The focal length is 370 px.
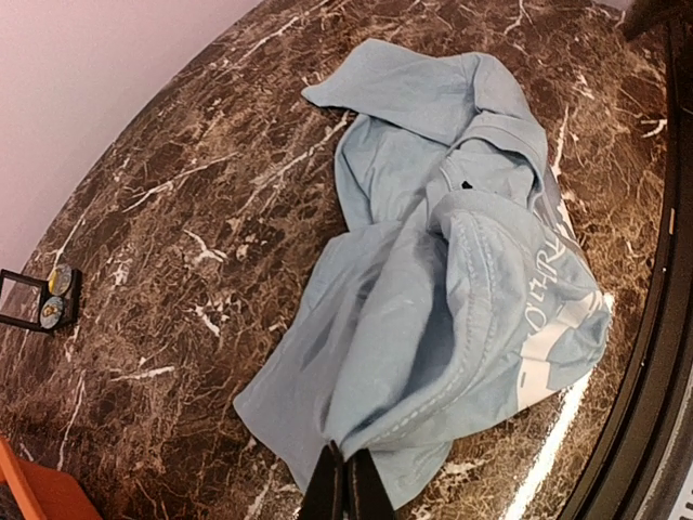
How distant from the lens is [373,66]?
1.264ft

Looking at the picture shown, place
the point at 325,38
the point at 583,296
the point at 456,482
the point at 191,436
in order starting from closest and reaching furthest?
the point at 583,296 → the point at 456,482 → the point at 191,436 → the point at 325,38

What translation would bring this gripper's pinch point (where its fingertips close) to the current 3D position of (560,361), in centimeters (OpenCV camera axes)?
(12.8, 0.4, 9.2)

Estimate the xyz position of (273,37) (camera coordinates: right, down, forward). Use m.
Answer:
(-0.101, -0.354, 0.508)

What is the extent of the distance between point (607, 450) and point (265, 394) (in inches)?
9.80

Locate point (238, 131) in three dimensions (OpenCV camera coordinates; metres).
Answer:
(-0.117, -0.155, 0.414)

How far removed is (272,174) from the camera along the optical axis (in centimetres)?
36.7

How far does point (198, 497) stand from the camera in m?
0.242

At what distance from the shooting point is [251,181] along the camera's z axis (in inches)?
14.57

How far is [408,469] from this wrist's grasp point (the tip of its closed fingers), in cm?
14.1

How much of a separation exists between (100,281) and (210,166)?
0.188 m

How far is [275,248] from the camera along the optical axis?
0.325 meters

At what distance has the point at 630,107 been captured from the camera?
292mm

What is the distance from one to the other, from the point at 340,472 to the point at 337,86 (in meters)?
0.401

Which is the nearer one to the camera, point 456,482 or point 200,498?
point 456,482

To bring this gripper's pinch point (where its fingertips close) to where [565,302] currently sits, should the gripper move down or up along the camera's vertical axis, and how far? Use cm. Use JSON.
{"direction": "up", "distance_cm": 2.9}

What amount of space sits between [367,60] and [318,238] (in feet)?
0.769

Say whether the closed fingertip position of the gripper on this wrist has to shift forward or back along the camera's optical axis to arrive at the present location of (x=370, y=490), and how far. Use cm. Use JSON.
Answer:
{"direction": "back", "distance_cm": 2.5}

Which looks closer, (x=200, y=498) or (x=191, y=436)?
(x=200, y=498)

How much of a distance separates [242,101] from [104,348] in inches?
13.45

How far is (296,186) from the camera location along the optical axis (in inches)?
13.79

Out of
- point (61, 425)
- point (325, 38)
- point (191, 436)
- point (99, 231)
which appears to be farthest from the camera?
point (325, 38)

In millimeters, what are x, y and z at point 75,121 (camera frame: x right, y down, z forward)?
(-415, -221, 458)

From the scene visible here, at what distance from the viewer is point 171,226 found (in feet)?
1.229

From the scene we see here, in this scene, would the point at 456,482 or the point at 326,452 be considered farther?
the point at 456,482

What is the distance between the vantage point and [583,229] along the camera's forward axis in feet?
0.845

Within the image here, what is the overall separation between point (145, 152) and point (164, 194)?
0.364 feet
